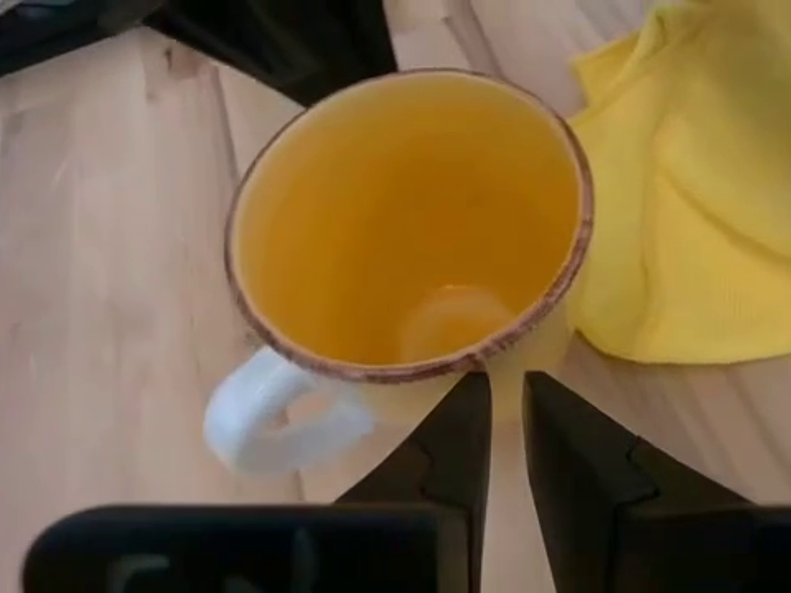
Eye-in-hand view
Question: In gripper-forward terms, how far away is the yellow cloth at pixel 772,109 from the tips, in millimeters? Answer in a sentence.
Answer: In the gripper's forward direction, the gap from the tips to the yellow cloth at pixel 772,109 measures 130 millimeters.

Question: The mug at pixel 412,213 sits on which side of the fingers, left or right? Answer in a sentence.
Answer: For alignment with the mug at pixel 412,213, the direction of travel is left.

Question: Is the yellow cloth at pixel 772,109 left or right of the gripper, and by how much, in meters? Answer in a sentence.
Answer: To line the gripper up with the yellow cloth at pixel 772,109, it needs to move 0.113 meters right.

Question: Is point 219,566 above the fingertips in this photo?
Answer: No.

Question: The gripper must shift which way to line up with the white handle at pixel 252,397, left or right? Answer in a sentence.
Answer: The lateral correction needed for the white handle at pixel 252,397 is to the left.

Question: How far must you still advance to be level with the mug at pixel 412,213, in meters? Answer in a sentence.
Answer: The approach-axis offset between the TCP and the mug at pixel 412,213 is 0.074 meters.

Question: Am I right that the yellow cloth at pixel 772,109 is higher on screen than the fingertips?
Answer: Yes.

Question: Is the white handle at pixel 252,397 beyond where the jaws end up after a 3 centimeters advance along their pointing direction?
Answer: no

